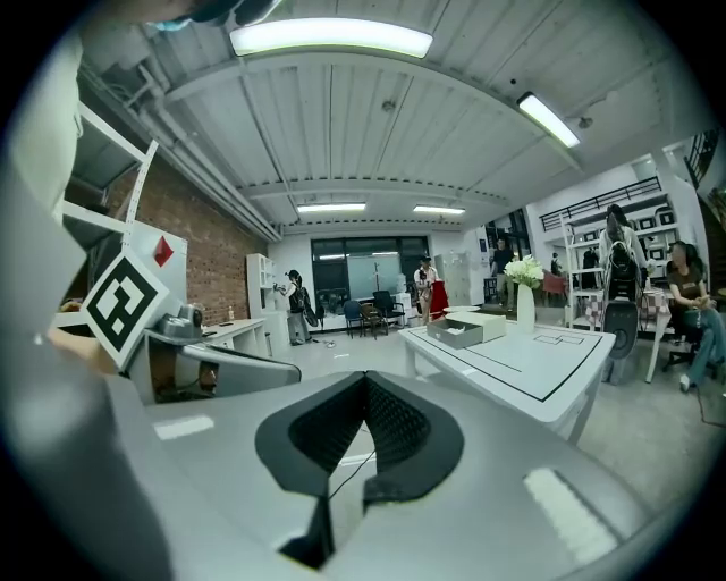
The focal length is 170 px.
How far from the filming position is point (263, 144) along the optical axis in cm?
149.3

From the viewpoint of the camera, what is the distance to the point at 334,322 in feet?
13.98

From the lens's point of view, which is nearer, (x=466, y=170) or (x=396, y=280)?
(x=466, y=170)

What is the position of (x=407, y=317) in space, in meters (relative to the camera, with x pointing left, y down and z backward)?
(-1.027, 0.721, -4.137)

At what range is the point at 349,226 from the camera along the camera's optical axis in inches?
174.40

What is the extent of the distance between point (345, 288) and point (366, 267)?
0.81m

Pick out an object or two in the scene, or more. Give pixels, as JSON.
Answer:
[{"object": "table", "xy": [532, 358]}]

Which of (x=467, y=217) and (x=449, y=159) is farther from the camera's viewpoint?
(x=467, y=217)

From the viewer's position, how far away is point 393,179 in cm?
262.3

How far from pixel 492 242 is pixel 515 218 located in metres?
1.06

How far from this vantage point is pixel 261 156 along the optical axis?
5.608 feet

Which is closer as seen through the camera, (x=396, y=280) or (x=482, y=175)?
(x=482, y=175)

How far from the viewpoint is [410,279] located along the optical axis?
15.106 ft

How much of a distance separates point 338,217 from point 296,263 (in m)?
1.60

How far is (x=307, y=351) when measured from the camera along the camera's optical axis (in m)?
2.90

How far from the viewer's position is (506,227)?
4.21m

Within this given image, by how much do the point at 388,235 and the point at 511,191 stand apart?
3.14 m

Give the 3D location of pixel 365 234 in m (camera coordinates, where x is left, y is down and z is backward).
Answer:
(0.016, -1.457, -4.494)
